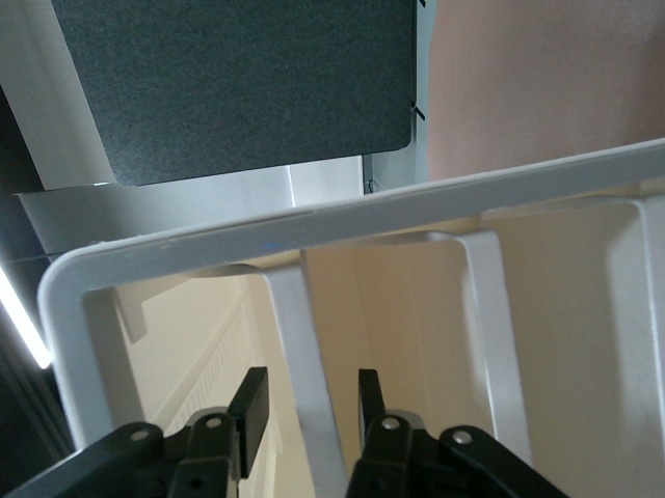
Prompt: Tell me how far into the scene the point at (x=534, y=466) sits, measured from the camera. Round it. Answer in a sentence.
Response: Looking through the camera, the point at (x=534, y=466) is about 22 centimetres away.

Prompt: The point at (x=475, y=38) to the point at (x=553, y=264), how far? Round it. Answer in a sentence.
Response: The actual distance between the point at (x=475, y=38) and the point at (x=553, y=264) is close to 32 centimetres.

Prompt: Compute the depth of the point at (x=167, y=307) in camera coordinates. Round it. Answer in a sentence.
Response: From the lens, the point at (x=167, y=307) is about 18 centimetres away.

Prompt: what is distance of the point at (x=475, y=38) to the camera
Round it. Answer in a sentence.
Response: The camera sees the point at (x=475, y=38) at a depth of 42 centimetres.

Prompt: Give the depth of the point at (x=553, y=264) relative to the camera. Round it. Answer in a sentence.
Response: The distance from the camera to the point at (x=553, y=264) is 19 centimetres.

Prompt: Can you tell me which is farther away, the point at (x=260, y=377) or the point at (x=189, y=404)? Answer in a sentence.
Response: Of the point at (x=260, y=377) and the point at (x=189, y=404), the one with the larger depth is the point at (x=189, y=404).

